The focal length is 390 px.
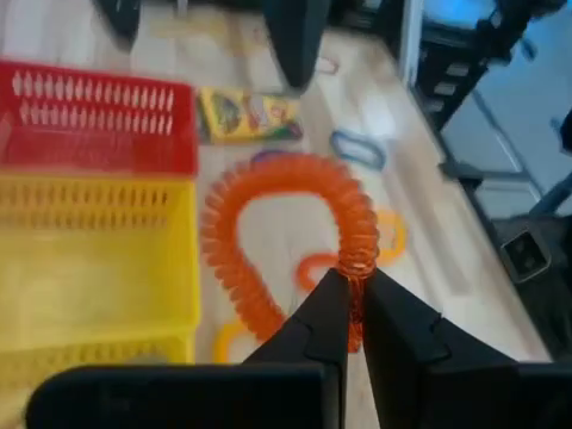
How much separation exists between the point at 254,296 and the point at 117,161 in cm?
28.5

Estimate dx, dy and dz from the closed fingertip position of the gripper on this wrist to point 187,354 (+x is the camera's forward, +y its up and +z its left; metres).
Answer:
(0.107, -0.056, 0.073)

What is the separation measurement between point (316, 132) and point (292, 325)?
390mm

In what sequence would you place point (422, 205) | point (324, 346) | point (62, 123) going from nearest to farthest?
1. point (324, 346)
2. point (62, 123)
3. point (422, 205)

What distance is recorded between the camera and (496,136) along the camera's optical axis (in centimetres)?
214.0

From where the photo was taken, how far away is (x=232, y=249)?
10.7 centimetres

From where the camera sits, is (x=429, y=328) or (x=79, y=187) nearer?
(x=429, y=328)

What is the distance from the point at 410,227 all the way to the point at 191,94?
245mm

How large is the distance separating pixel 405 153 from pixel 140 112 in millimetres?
295

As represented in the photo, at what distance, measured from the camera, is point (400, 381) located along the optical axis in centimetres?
6.6

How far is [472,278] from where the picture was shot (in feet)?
1.22

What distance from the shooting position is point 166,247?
310 millimetres

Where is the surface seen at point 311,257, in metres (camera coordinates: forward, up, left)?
(0.336, -0.038, -0.023)

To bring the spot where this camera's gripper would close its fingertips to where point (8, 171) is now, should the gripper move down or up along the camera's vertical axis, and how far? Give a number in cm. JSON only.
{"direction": "up", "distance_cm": 4.7}

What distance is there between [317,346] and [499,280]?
0.39m

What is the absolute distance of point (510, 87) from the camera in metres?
2.56

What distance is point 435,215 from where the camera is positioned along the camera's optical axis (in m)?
0.41

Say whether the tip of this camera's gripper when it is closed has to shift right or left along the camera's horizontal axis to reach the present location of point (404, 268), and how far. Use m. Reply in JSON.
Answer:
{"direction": "right", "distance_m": 0.092}

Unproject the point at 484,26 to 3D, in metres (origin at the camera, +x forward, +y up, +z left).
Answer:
(0.676, 0.346, -0.365)

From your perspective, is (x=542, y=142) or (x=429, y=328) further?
(x=542, y=142)

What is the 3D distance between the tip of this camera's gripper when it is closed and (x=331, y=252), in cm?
24.1

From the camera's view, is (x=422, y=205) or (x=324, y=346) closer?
(x=324, y=346)

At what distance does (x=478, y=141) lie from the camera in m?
2.06

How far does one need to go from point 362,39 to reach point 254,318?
1.959 feet

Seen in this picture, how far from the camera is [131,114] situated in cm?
35.6

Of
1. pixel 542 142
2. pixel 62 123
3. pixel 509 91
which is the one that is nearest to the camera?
pixel 62 123

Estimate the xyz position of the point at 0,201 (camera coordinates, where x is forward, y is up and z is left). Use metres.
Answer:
(0.266, 0.008, 0.184)
